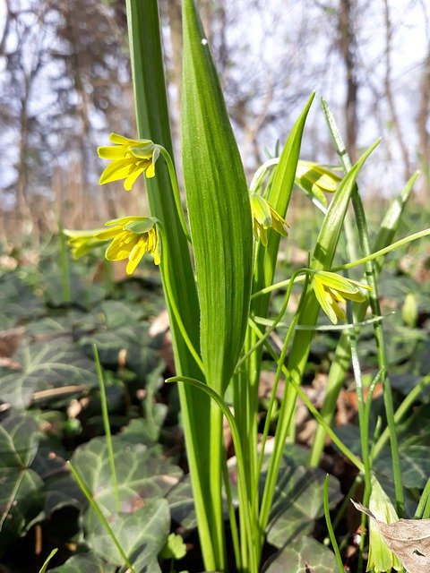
<question>length the green stalk seen at 260,305 please
Answer in m. Tell me briefly.</question>
<answer>0.148 m end to end.</answer>
<question>Longest visible extent of the green stem seen at 375,311? Answer in m. Tell me briefly.</question>
<answer>I make the green stem seen at 375,311 about 0.133 m.</answer>
<question>Next: overall length of the narrow grass-like leaf seen at 308,319. Answer in m. Tell me briefly.</question>
<answer>Around 0.130 m, longest side.</answer>
<question>How far is the green stem seen at 375,311 from the broad green leaf seen at 171,242? Answer in m. Tell me briefly.</question>
<answer>It comes to 0.068 m.</answer>
<question>What's the spatial distance between the narrow grass-like leaf seen at 308,319 and the green stalk seen at 260,305? Answer in m. Tell me briefly.</question>
<answer>Looks like 0.016 m.</answer>
